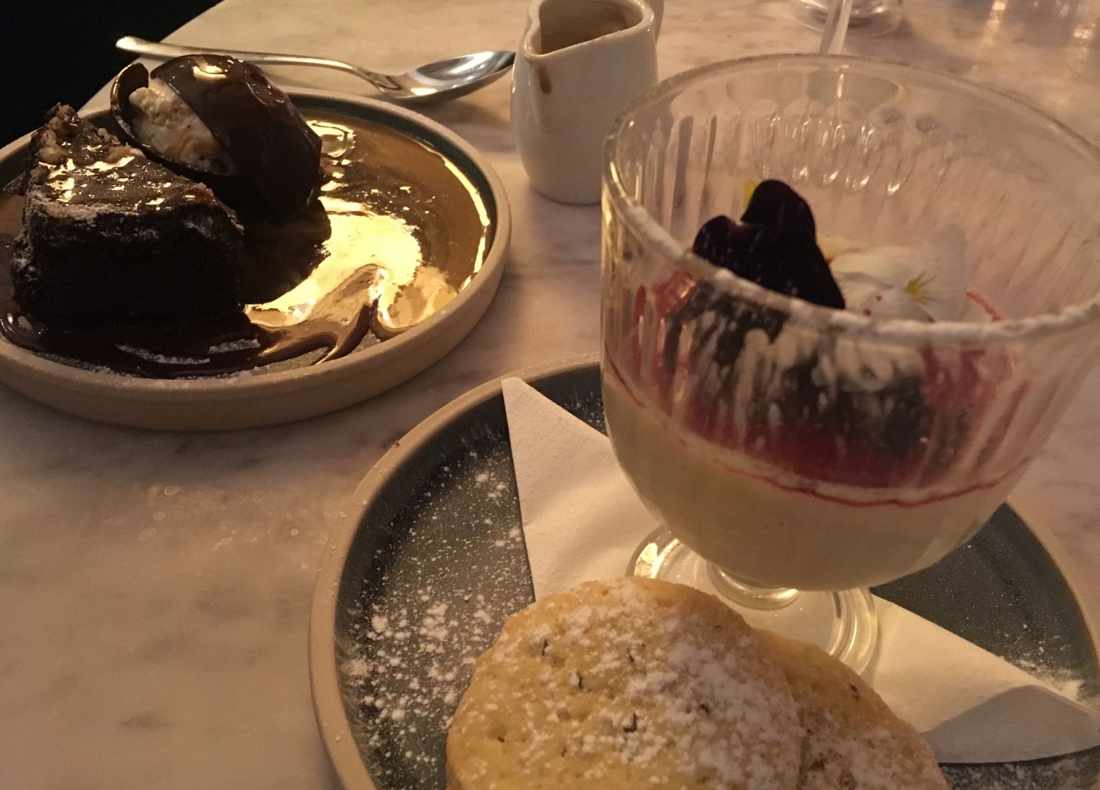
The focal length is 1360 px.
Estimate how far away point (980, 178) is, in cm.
36.3
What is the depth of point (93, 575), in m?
0.376
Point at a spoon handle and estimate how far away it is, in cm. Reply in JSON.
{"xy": [240, 55], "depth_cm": 59.3}
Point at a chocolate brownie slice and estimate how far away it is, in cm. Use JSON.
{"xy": [119, 234], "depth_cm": 43.0}
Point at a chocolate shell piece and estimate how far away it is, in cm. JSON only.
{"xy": [239, 126], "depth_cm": 47.5}
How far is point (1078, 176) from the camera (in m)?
0.335
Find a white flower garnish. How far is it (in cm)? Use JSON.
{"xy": [907, 278], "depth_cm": 33.9}
